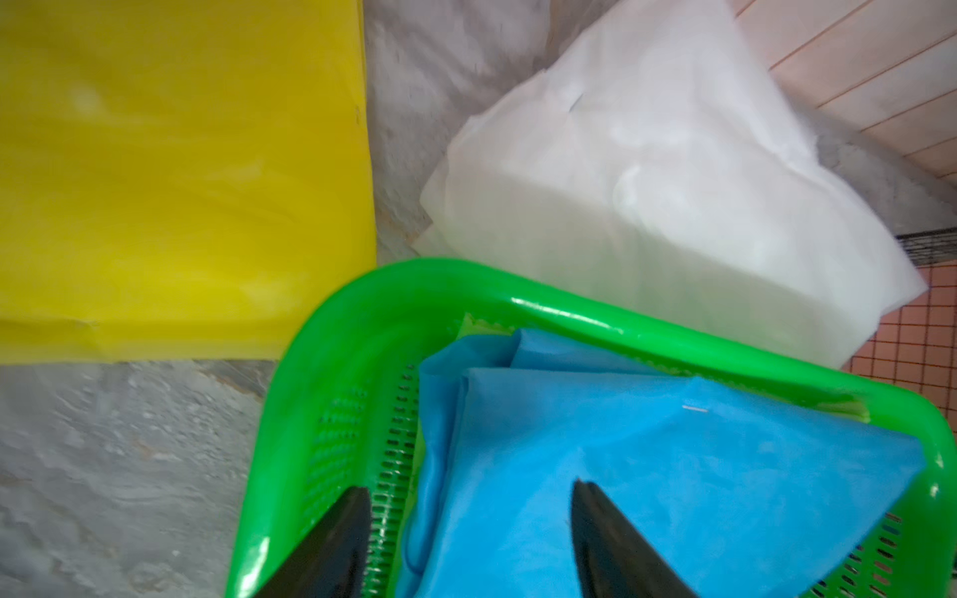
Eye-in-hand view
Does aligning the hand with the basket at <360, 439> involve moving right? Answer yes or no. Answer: No
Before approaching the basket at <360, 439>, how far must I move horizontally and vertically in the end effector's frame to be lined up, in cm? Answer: Left 6.9 cm and down 7.6 cm
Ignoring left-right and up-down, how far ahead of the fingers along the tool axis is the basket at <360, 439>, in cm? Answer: 8.7 cm
